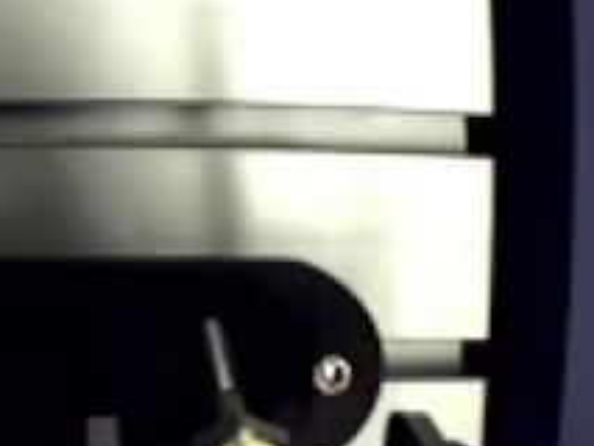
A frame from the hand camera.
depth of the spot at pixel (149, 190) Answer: 8.5 inches
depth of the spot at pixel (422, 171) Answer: 9.0 inches
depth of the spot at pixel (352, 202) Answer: 8.9 inches
